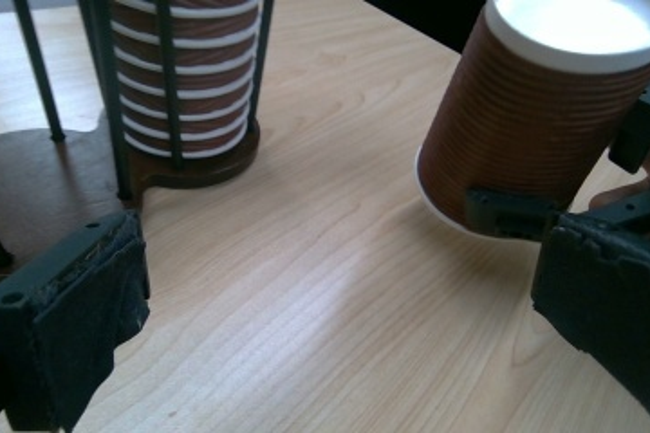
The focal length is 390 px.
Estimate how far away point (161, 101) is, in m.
0.208
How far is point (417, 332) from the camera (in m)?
0.211
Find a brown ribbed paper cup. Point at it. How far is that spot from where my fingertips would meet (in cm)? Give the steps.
Where the fingertips would meet: pixel (333, 242), depth ≈ 11.4 cm
Brown ribbed paper cup: pixel (558, 65), depth ≈ 14.2 cm
Forward = object depth - fingertip depth = 14.2 - 11.4 = 2.8 cm
Right of the fingertips ≈ 8.5 cm
Down from the fingertips ≈ -6.3 cm
Straight-line distance = sqrt(forward^2 + right^2 + down^2) = sqrt(2.8^2 + 8.5^2 + (-6.3)^2) = 10.9 cm
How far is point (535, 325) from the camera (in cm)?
23.0
